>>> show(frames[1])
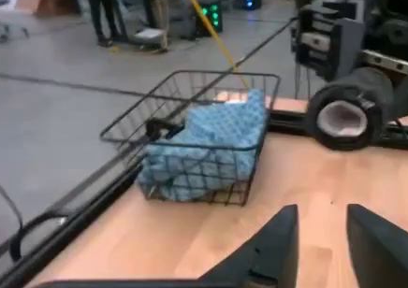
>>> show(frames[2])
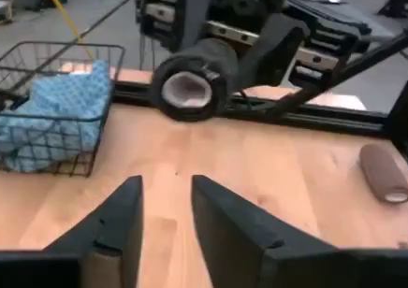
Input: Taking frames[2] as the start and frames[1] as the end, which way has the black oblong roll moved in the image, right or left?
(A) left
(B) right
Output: B
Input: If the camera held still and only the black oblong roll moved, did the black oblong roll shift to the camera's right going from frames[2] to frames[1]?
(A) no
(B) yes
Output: B
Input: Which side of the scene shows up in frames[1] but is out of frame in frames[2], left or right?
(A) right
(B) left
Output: B
